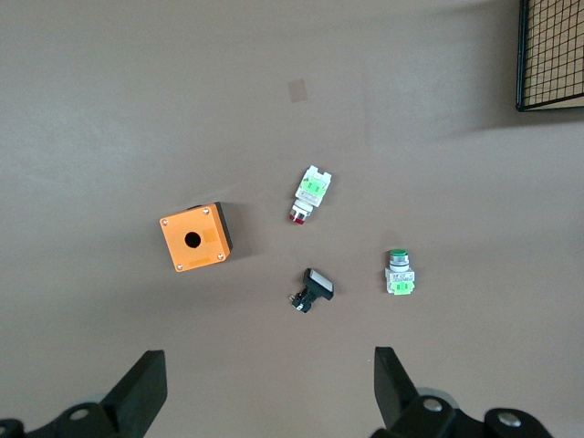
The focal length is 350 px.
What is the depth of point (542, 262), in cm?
54.7
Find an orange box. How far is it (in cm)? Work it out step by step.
Location: (195, 233)
Opposite edges: (189, 209), (205, 264)
Span in the image = sqrt((205 - 189)^2 + (264 - 209)^2) = 57 px
Physical span: about 7.7 cm
Depth = focal length * physical span / span in the image = 350 * 7.7 / 57 = 47.3 cm
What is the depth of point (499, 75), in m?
0.498
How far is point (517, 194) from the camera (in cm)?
52.8
